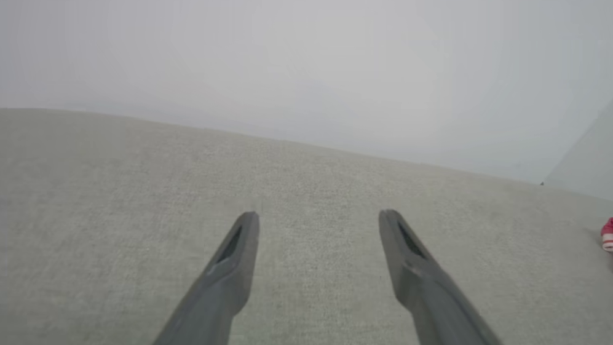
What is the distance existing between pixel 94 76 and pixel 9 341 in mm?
390

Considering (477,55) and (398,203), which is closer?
(398,203)

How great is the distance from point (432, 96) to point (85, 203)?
0.54 meters

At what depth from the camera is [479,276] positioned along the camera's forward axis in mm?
221

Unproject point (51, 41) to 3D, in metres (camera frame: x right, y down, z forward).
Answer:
(-0.333, -0.172, 0.392)

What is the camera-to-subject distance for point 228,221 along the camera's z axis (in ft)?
0.73

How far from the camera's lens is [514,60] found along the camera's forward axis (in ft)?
1.75

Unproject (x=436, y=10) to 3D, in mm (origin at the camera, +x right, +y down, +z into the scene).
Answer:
(203, -254, 455)

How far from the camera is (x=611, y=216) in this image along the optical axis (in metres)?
0.34

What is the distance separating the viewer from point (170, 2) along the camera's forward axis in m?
0.39

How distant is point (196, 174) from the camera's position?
0.841 feet

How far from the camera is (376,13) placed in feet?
1.45

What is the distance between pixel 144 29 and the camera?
404 mm

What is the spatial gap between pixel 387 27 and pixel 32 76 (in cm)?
51.2

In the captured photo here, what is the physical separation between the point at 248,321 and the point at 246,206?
89mm

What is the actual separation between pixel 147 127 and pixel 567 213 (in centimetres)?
46.4

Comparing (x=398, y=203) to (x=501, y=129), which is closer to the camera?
(x=398, y=203)

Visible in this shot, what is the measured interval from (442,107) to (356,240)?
0.44 m

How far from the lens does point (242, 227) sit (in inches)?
3.79

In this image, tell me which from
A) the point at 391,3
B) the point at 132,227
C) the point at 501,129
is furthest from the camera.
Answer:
the point at 501,129

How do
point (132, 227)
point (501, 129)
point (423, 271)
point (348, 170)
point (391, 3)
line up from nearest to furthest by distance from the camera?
point (423, 271) → point (132, 227) → point (348, 170) → point (391, 3) → point (501, 129)

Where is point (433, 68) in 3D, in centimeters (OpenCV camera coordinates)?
(22.0, -18.1, 51.3)
